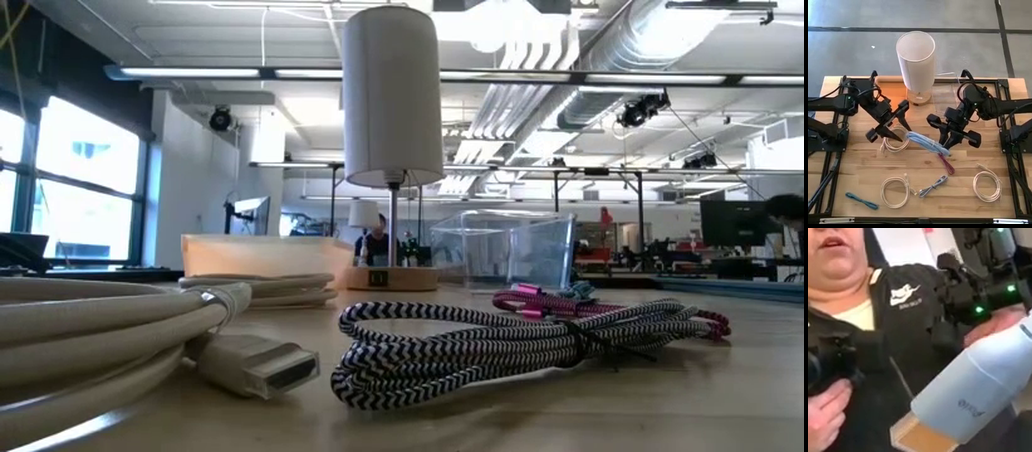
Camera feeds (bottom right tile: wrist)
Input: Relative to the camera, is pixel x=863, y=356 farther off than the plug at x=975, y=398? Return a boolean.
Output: true
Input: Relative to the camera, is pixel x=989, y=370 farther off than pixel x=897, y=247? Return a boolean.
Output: false
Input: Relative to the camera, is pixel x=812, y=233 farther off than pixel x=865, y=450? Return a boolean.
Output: true
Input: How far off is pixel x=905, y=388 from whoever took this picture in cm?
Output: 69.6 centimeters
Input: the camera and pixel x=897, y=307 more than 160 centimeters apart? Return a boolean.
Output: false
